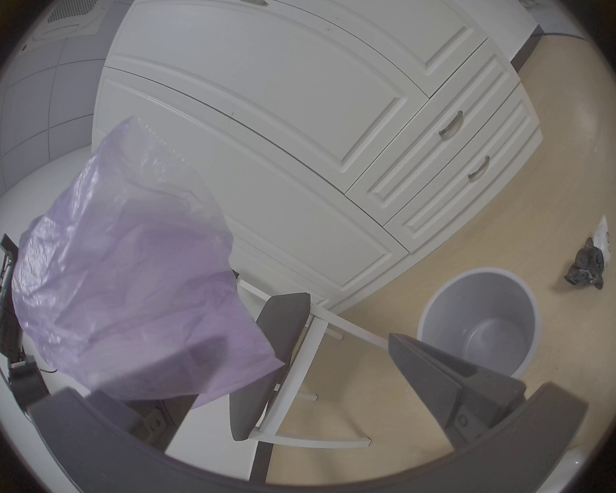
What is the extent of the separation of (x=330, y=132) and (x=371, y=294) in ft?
2.370

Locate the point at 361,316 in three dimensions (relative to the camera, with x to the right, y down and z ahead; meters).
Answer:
(0.262, 0.337, 0.790)

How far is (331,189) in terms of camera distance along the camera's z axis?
1.811 feet

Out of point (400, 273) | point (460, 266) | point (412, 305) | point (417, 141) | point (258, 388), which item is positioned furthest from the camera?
point (400, 273)

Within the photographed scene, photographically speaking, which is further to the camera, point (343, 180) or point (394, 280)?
point (394, 280)

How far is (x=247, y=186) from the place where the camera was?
0.578 m

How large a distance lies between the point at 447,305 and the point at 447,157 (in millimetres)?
441

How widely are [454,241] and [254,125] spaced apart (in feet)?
2.673

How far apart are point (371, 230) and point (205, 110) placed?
0.707m

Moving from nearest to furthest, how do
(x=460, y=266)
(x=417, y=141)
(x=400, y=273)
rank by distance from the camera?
1. (x=417, y=141)
2. (x=460, y=266)
3. (x=400, y=273)

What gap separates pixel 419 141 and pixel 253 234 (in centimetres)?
66.7

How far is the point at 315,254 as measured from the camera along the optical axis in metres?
0.716

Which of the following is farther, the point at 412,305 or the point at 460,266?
the point at 412,305

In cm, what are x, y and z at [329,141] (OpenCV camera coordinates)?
(6.3, -30.6, 46.7)

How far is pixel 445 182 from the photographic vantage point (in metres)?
0.470

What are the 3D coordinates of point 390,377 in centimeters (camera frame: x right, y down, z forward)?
(28.5, 44.4, 47.2)

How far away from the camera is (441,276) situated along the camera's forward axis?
1.787 feet

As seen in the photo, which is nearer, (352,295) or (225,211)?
(225,211)

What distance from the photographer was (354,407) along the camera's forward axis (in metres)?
0.492

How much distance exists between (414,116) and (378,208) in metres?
0.310

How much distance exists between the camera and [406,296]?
638 millimetres

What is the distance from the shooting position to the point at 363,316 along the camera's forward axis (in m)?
0.785

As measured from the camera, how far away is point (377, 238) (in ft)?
2.072
